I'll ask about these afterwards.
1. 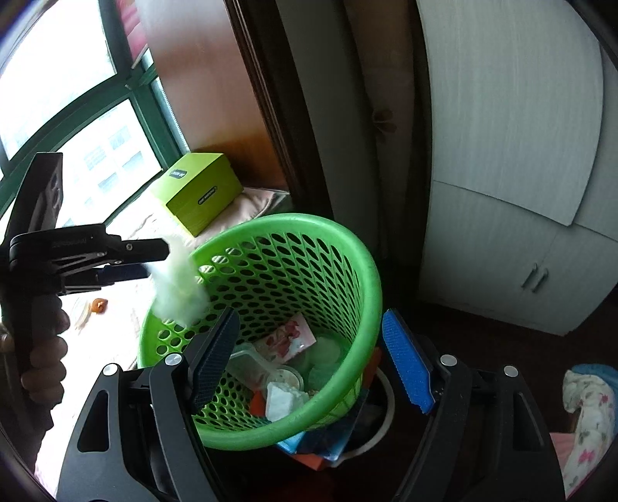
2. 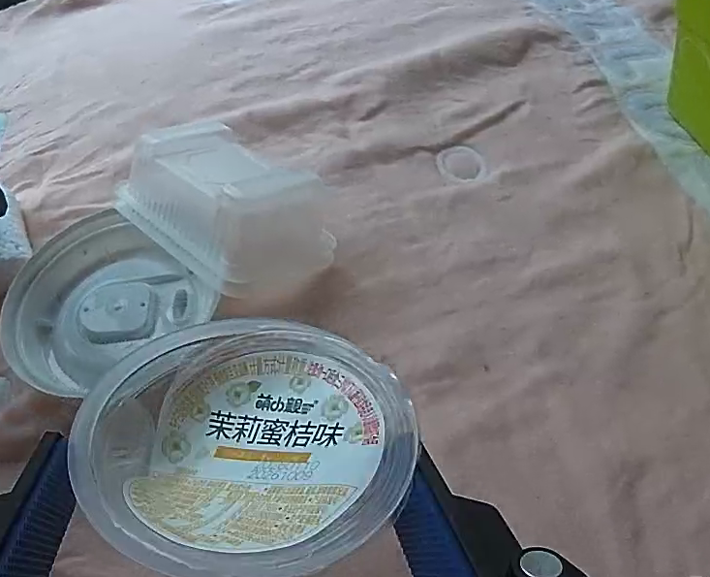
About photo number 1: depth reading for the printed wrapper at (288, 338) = 36.7 cm.
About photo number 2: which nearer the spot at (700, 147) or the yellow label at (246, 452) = The yellow label at (246, 452).
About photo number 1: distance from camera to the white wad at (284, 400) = 27.7 cm.
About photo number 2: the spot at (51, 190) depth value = 28.0 cm.
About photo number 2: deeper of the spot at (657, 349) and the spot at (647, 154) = The spot at (647, 154).
